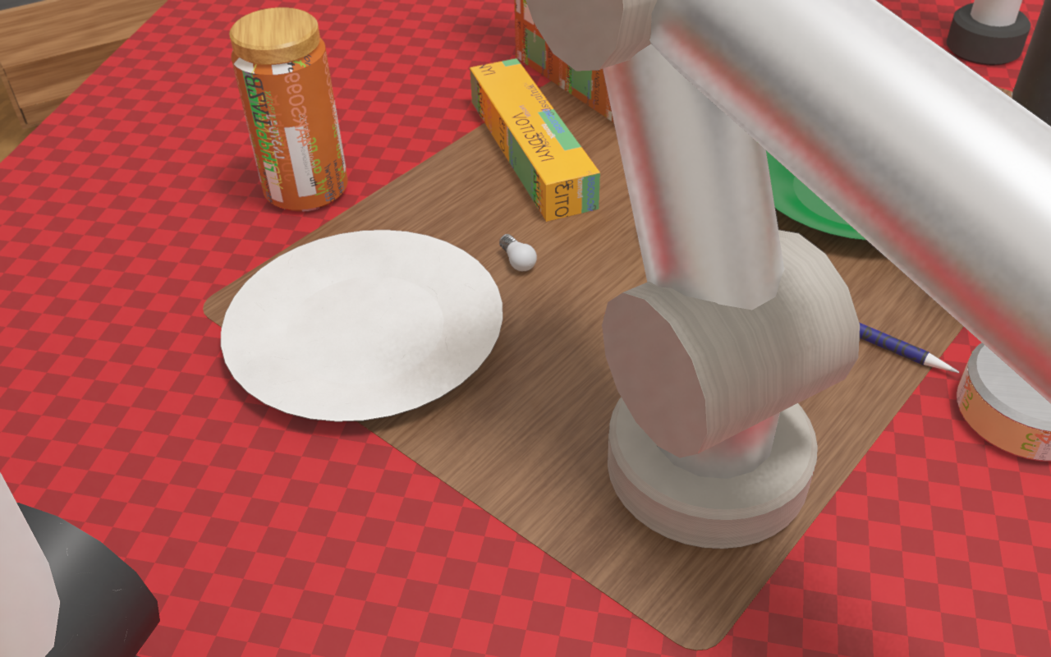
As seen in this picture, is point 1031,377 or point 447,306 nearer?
point 1031,377

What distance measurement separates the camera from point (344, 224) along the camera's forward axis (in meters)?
0.812

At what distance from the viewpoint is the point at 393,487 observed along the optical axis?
62.0 cm

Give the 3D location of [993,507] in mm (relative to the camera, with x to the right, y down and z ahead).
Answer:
(276, 106, 600)

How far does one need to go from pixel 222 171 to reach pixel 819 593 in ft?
1.951

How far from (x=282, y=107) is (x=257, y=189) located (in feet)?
0.380

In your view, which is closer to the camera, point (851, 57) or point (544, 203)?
point (851, 57)

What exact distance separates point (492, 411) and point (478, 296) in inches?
4.00

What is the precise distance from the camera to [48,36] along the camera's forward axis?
1.839m

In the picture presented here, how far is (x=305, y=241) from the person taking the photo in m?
0.797

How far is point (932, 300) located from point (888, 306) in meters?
0.034

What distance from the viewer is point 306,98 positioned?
29.85 inches

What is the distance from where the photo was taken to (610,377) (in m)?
0.683

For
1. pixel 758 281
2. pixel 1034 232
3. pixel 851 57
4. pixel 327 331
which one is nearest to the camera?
pixel 1034 232

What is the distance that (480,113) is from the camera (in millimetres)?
922

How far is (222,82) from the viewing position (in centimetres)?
98.2

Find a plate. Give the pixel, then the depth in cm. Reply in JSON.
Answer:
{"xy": [361, 325], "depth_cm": 71.9}

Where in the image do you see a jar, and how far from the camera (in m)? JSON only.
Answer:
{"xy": [289, 107], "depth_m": 0.756}

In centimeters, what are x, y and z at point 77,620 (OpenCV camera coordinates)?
(-17.2, 11.2, 39.1)
